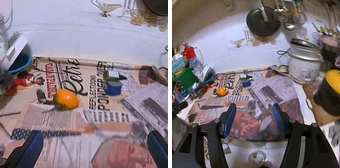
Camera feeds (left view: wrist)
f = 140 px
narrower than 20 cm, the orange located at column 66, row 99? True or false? true
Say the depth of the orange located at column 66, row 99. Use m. 0.43
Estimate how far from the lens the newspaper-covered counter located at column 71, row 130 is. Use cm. 39
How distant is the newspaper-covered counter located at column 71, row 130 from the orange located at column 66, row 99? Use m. 0.10
